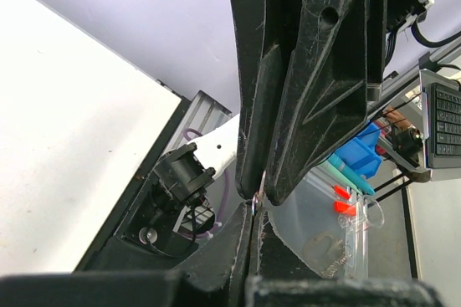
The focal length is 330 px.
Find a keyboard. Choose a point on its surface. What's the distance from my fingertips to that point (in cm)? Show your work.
Where the fingertips would meet: pixel (254, 212), depth ~ 14.9 cm
Keyboard: pixel (458, 143), depth ~ 62.1 cm
Forward = object depth - fingertip depth = 62.1 - 14.9 = 47.2 cm
Right of the fingertips ~ 37.1 cm
Down from the fingertips ~ -7.6 cm
Straight-line distance = sqrt(forward**2 + right**2 + down**2) = sqrt(47.2**2 + 37.1**2 + (-7.6)**2) = 60.5 cm
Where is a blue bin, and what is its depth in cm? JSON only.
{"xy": [357, 153], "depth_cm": 102.8}
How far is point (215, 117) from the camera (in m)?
0.78
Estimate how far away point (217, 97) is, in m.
0.79
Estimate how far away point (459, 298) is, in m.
2.10
